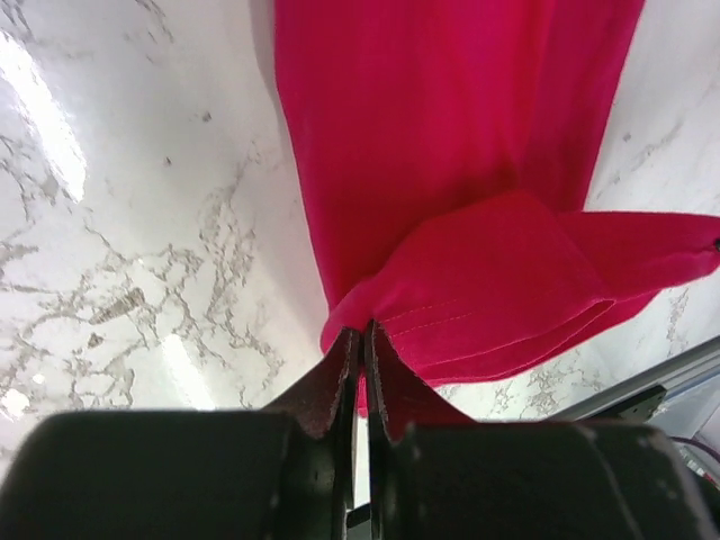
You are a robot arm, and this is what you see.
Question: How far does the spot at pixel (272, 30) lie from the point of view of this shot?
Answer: 0.153 m.

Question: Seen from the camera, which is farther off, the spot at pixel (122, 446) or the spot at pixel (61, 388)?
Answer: The spot at pixel (61, 388).

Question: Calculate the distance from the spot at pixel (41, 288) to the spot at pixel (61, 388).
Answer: 0.059 m.

